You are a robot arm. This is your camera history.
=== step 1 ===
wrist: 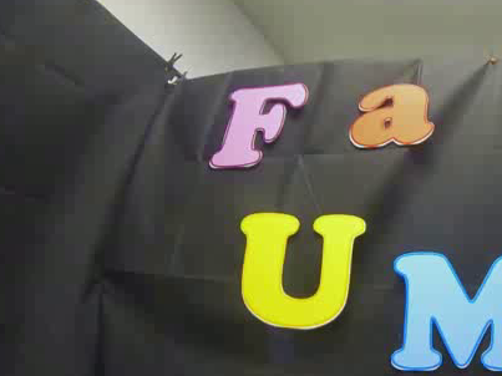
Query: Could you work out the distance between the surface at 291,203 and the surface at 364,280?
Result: Approx. 297mm.
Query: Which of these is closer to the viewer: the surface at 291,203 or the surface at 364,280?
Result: The surface at 364,280.
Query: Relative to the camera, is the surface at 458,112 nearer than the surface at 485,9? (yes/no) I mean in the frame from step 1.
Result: Yes.
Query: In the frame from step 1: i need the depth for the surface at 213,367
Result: Approx. 923mm.
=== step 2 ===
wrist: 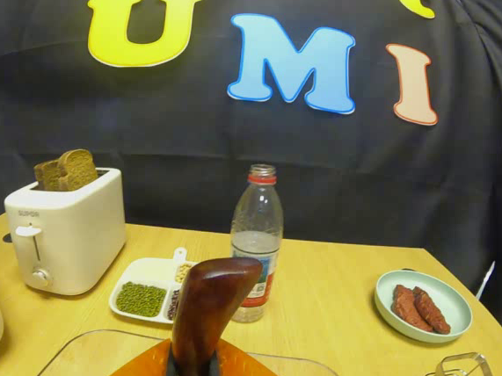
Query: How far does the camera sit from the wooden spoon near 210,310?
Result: Approx. 89mm.
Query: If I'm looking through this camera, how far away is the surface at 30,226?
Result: Approx. 266mm.
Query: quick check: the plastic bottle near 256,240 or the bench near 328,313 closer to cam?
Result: The plastic bottle.
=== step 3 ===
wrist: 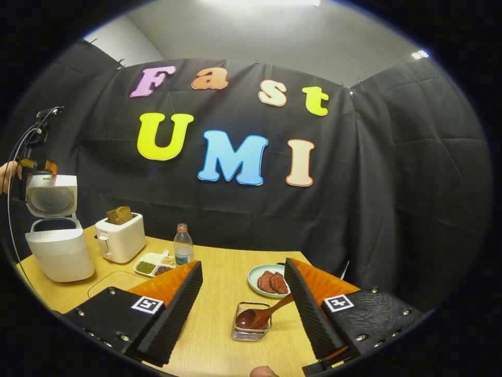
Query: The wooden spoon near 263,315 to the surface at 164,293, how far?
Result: Approx. 279mm.
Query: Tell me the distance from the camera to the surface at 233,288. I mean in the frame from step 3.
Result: Approx. 439mm.
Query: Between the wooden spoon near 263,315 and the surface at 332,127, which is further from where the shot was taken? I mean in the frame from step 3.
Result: The surface at 332,127.
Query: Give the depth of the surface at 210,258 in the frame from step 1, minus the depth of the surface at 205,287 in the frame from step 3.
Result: 632mm.
